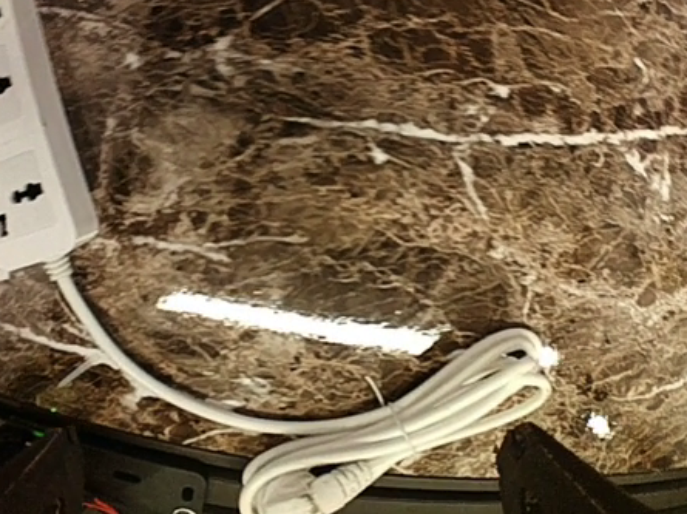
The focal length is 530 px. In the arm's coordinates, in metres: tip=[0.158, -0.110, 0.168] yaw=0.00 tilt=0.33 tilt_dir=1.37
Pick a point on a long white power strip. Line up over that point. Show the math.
Long white power strip: at (28, 196)
Going straight down, the gripper lands at: (271, 263)
Error right in the image ≈ -0.108 m
Error up in the image ≈ 0.038 m
Image right, in the arm's axes = (cos(yaw), sin(yaw)) = (cos(0.00), sin(0.00)) = (1.000, 0.000)
Image up, in the arm's axes = (-sin(yaw), cos(yaw)) = (0.000, 1.000)
Move = error right * image right + error up * image up = -0.108 * (1.000, 0.000) + 0.038 * (0.000, 1.000) = (-0.108, 0.038) m
New position = tip + move = (0.158, -0.110) + (-0.108, 0.038) = (0.050, -0.072) m
Distance to move = sqrt((-0.108)^2 + 0.038^2) = 0.114 m
Already lined up (within 0.02 m)? 0.114 >= 0.02, so no
